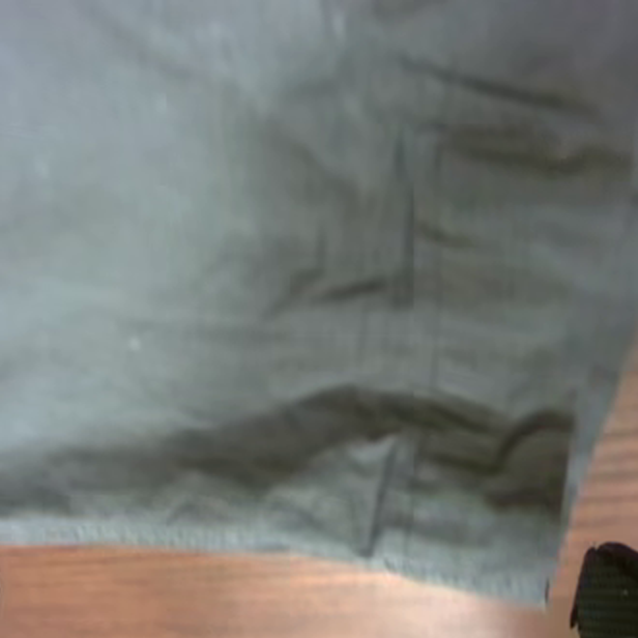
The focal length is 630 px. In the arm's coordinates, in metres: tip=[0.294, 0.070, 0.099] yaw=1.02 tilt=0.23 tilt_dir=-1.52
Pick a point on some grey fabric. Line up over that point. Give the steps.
Grey fabric: at (176, 273)
Going straight down, the gripper lands at: (356, 274)
Error right in the picture ≈ -0.056 m
Error up in the picture ≈ -0.006 m
Picture right, in the arm's axes = (cos(yaw), sin(yaw)) = (cos(1.02), sin(1.02)) = (0.523, 0.852)
Picture up, in the arm's axes = (-sin(yaw), cos(yaw)) = (-0.852, 0.523)
Move = error right × picture right + error up × picture up = -0.056 × (0.523, 0.852) + (-0.006) × (-0.852, 0.523) = (-0.024, -0.051) m
New position = tip + move = (0.294, 0.070) + (-0.024, -0.051) = (0.270, 0.019) m
Length of the move = √((-0.024)² + (-0.051)²) = 0.056 m
Lined up already (within 0.02 m)? 0.056 ≥ 0.02, so no
